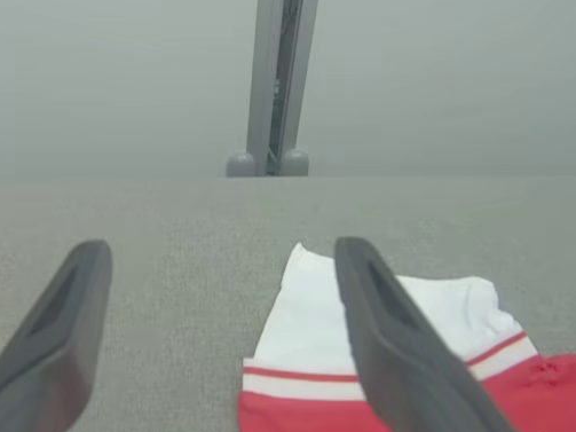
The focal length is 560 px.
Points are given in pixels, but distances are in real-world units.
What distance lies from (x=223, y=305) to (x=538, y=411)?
0.170 meters

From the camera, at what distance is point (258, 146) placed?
745 millimetres

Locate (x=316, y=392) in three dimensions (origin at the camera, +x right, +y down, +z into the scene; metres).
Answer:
(0.013, 0.084, 0.269)

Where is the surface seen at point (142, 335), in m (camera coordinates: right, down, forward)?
(-0.079, 0.064, 0.298)

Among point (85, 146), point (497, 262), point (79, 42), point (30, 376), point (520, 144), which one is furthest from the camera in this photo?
point (520, 144)

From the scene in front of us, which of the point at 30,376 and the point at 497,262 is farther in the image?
the point at 497,262

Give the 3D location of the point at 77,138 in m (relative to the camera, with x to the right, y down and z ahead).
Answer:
(-0.264, -0.098, 0.683)

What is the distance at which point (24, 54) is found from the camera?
61.4 cm

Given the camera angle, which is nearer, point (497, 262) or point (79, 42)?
point (497, 262)

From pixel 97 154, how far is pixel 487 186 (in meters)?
0.465

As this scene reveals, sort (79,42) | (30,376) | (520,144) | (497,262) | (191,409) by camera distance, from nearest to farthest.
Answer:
(30,376)
(191,409)
(497,262)
(79,42)
(520,144)

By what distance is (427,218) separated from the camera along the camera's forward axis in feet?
1.406

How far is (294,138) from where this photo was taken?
75.5 centimetres

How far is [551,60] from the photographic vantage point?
73.8cm

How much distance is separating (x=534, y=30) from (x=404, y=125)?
18.8 cm

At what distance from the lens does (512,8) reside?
0.691 meters

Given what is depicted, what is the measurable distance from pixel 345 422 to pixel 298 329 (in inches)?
2.15

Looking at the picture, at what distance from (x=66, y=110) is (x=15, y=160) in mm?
101

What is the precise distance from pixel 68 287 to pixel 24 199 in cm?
35.7

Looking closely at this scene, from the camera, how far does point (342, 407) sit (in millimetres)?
266

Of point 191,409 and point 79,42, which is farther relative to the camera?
point 79,42

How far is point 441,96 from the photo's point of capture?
748 mm

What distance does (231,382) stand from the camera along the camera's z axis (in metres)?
0.279
